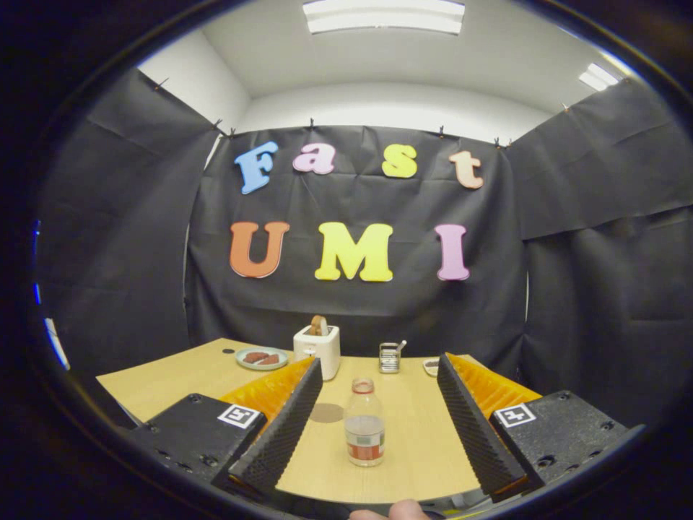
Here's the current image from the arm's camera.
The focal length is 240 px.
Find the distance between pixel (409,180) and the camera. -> approx. 111.4 cm
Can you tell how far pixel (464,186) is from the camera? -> approx. 107.0 cm
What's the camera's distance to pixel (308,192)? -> approx. 115.8 cm
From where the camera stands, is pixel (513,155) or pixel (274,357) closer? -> pixel (274,357)
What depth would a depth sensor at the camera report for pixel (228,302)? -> approx. 107.1 cm
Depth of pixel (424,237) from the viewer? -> approx. 102.3 cm
